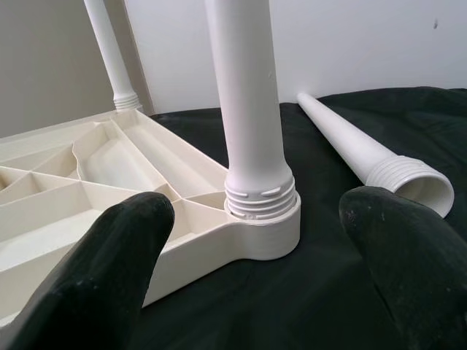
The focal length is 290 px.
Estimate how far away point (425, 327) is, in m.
0.062
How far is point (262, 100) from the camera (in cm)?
17.3
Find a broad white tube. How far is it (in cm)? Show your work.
Pixel: (260, 185)
Endpoints: (222, 110), (278, 105)
Size in pixels = √((278 - 222)² + (110 - 105)²) = 56 px
Actual size ≈ 3.5 cm
Distance from the camera = focal length · actual size / size in pixels = 290 · 3.5 / 56 = 18.1 cm
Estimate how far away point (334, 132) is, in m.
0.320
